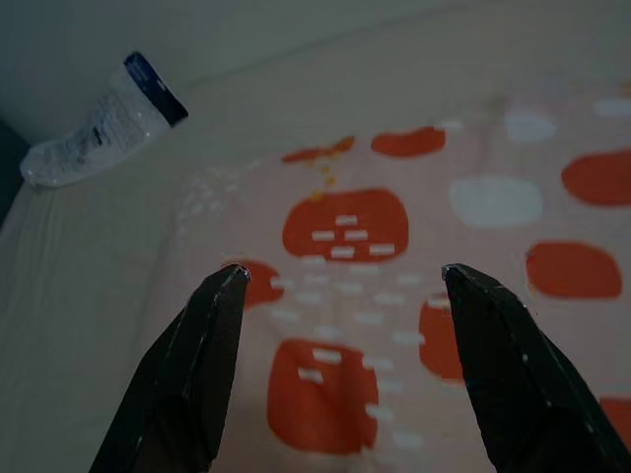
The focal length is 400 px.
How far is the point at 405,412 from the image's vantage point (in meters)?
0.217

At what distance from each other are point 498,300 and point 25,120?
1.001m

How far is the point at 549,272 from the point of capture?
0.234m

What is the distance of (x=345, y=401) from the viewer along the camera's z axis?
0.737 ft

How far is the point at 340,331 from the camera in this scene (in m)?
0.246

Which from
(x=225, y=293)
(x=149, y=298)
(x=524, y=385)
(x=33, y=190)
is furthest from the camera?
(x=33, y=190)

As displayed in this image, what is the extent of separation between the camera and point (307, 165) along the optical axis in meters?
0.344

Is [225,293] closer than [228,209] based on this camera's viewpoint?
Yes

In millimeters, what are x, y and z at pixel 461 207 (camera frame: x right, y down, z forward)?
(98, -20, 271)

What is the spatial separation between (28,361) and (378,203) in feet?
1.590

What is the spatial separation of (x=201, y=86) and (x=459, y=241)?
0.715 metres

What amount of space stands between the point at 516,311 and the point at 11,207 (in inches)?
35.72

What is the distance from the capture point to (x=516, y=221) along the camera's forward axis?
0.256 m

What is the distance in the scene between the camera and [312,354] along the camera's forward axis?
242 millimetres

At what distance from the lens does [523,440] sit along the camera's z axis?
71 millimetres

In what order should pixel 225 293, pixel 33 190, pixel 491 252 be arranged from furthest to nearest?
pixel 33 190
pixel 491 252
pixel 225 293

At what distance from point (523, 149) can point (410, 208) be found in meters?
0.096

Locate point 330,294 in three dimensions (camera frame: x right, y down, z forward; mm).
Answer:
(8, 38, 262)

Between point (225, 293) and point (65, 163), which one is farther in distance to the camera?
point (65, 163)

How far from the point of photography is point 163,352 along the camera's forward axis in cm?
7.4

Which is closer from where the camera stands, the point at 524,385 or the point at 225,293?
the point at 524,385

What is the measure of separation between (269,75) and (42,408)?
65.6 cm

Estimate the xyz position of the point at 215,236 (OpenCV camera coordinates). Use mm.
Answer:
(-84, 0, 326)
